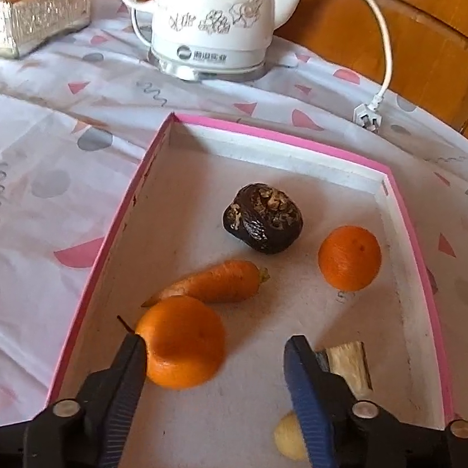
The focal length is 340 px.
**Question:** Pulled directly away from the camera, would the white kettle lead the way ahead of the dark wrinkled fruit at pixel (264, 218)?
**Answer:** yes

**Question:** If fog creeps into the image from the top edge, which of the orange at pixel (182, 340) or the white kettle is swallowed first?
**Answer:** the white kettle

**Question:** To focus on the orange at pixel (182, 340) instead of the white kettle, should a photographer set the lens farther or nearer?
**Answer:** nearer

